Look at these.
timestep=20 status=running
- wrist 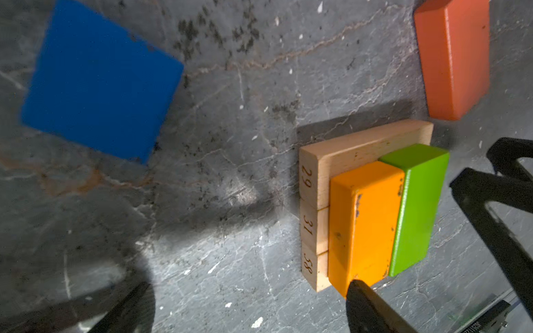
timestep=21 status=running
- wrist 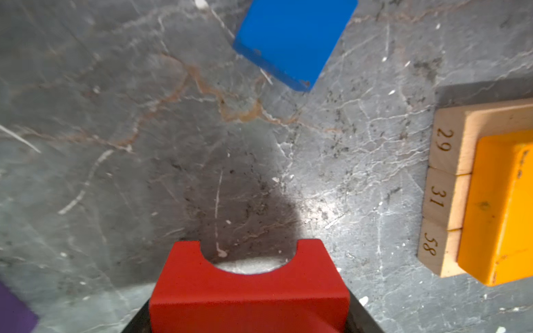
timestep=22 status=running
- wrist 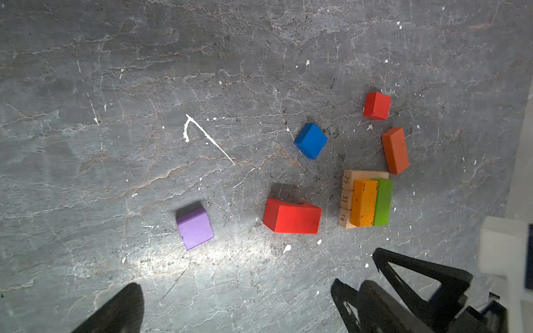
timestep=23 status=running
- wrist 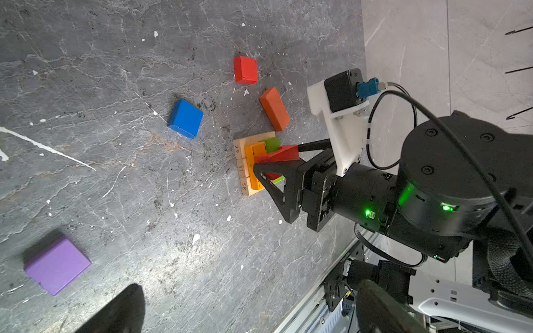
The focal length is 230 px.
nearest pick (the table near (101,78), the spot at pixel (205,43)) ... the table near (101,78)
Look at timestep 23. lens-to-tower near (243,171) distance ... 311 millimetres
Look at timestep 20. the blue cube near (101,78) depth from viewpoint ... 54 millimetres
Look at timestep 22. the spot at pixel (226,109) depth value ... 238 millimetres
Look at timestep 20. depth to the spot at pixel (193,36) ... 74 millimetres
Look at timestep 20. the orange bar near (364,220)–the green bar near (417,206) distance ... 34 millimetres
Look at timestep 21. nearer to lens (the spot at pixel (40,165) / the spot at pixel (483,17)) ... the spot at pixel (40,165)
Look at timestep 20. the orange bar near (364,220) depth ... 100 millimetres
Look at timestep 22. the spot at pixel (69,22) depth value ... 171 millimetres
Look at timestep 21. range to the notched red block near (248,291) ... 69 millimetres
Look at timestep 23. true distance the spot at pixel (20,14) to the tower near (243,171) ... 243 millimetres
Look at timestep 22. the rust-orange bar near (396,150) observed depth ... 350 millimetres
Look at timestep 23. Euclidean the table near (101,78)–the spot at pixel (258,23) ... 243 millimetres
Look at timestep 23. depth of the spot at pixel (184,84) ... 259 millimetres
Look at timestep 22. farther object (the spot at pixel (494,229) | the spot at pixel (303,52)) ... the spot at pixel (303,52)
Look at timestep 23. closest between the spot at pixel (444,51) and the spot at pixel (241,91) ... the spot at pixel (241,91)
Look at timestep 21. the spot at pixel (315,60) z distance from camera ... 76 millimetres
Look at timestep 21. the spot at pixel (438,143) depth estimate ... 108 millimetres
